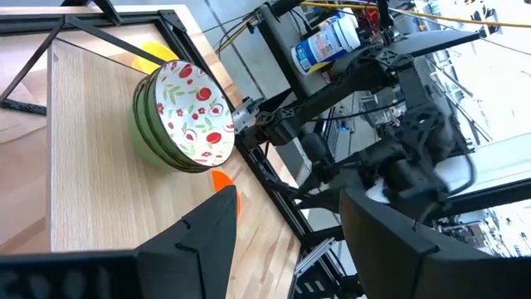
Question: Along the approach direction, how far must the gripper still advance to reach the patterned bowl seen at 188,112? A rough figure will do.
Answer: about 23 cm

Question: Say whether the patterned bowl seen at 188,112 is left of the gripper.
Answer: yes

